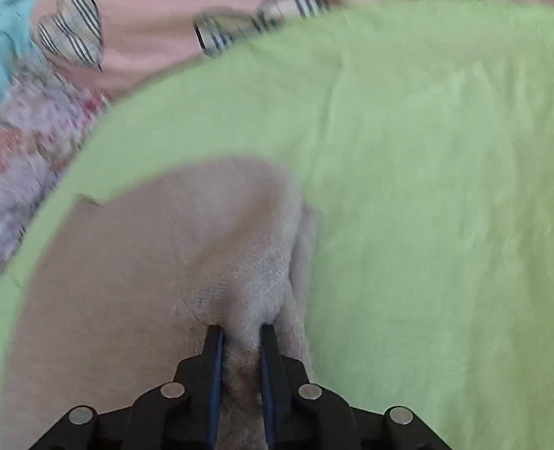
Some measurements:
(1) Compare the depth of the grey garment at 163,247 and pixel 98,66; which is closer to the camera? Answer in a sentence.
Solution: Comparing the grey garment at 163,247 and pixel 98,66, the smaller distance from the camera belongs to the grey garment at 163,247.
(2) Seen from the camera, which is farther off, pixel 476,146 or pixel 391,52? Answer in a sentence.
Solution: Checking pixel 476,146 against pixel 391,52, the farther from the camera turns out to be pixel 391,52.
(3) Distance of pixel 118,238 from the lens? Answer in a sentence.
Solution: From where the picture was taken, pixel 118,238 is about 14.8 centimeters away.
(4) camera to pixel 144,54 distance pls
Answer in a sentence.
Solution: Pixel 144,54 appears at a camera distance of 40.6 centimeters.
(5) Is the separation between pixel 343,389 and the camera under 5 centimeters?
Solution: no
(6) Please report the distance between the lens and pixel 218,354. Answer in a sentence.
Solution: Relative to the camera, pixel 218,354 sits at a depth of 9.1 centimeters.
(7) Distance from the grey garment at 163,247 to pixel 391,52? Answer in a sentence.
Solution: The vector from pixel 391,52 to the grey garment at 163,247 has a length of 26.5 centimeters.
